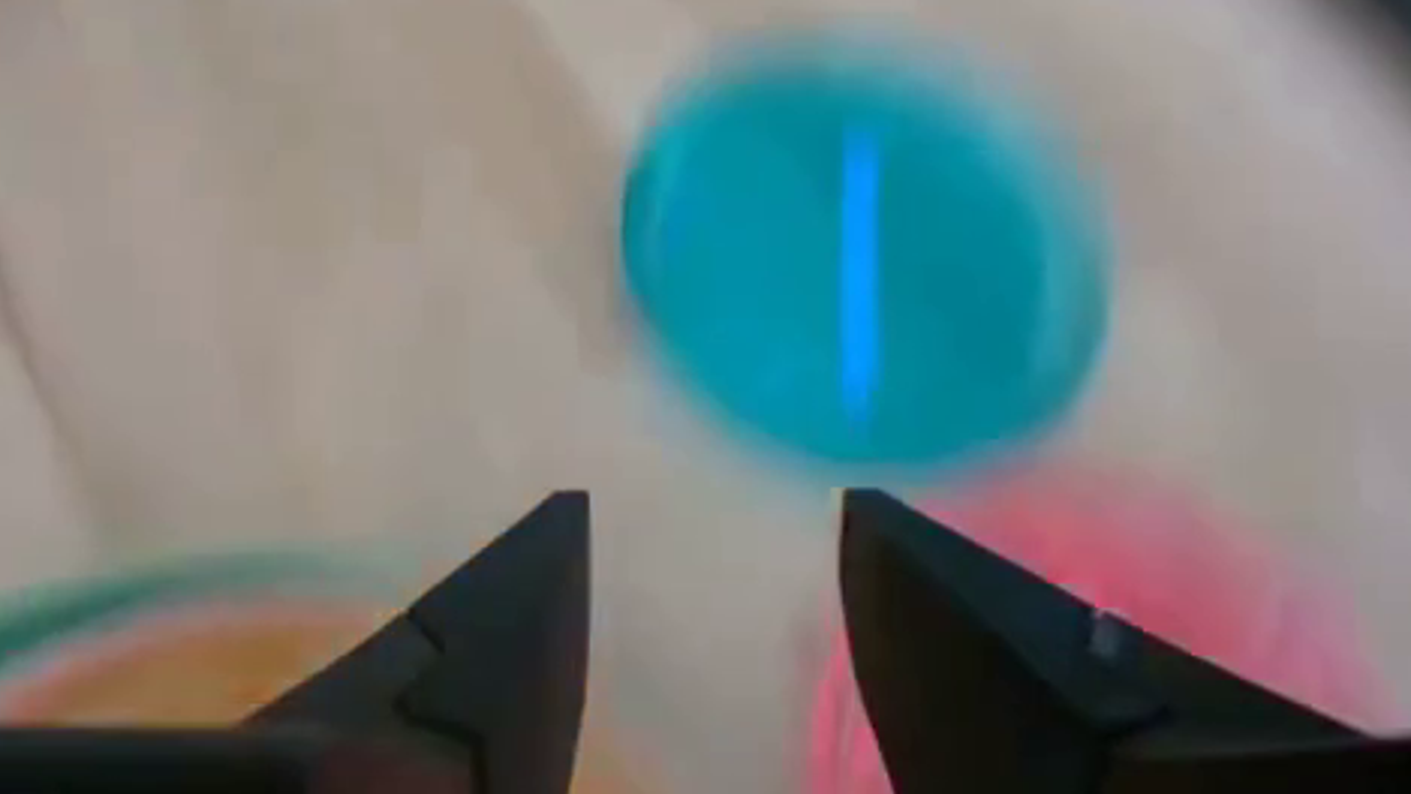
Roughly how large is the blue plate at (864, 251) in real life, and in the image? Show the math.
Physical span ~ 16.0 cm
Edge pixels: (663, 115), (1067, 407)
Apparent span = sqrt((1067 - 663)**2 + (407 - 115)**2) = 498 px
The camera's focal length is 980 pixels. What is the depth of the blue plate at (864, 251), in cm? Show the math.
Distance from the camera = focal length * physical span / apparent span = 980 * 16.0 / 498 = 31.5 cm
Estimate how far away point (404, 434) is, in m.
0.28
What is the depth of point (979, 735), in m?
0.07
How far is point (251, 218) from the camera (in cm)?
29.7
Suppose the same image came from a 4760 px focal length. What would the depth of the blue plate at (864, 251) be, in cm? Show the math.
Distance from the camera = focal length * physical span / apparent span = 4760 * 16.0 / 498 = 152.9 cm
